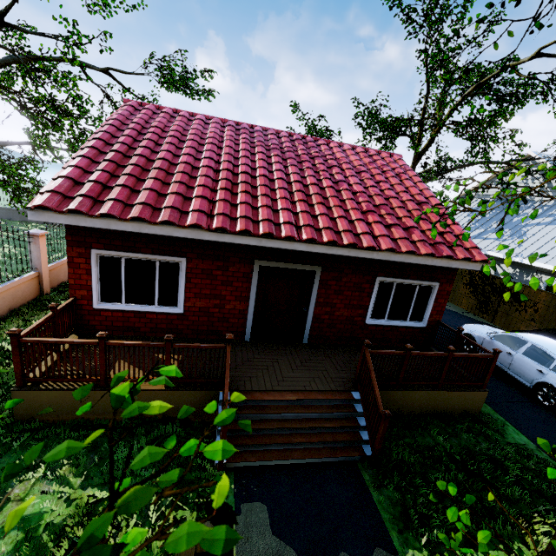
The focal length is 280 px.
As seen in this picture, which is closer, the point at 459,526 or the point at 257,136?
the point at 459,526

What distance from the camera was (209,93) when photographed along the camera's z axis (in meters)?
23.8

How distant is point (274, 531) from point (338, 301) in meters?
5.01

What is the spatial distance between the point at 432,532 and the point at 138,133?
10.9 metres

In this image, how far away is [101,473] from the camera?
438 centimetres

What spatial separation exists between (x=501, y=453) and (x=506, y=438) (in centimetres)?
90

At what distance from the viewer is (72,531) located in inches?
143

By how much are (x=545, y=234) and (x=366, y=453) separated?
54.1ft

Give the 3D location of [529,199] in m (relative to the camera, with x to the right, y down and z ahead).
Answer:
(15.82, -4.94, 17.48)

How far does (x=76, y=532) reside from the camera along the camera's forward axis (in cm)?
362

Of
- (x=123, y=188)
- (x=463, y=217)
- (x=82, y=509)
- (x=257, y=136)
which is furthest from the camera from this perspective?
(x=463, y=217)

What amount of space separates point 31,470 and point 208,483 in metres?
5.75

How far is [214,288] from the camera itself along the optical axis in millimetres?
6914

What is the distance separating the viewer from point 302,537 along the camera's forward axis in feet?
13.0

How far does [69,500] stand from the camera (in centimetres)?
398

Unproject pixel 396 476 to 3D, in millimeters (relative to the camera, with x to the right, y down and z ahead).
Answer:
(2176, 3643, 5102)

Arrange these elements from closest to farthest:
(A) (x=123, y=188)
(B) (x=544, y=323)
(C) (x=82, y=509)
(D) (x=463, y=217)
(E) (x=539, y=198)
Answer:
(C) (x=82, y=509)
(A) (x=123, y=188)
(B) (x=544, y=323)
(E) (x=539, y=198)
(D) (x=463, y=217)

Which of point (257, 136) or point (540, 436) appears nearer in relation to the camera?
point (540, 436)

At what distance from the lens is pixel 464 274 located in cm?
1603

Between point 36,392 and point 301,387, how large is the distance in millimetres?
4853

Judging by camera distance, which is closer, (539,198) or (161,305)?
(161,305)

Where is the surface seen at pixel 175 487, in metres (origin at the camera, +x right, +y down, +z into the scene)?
(-0.20, 0.42, 0.55)

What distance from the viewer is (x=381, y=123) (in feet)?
59.2
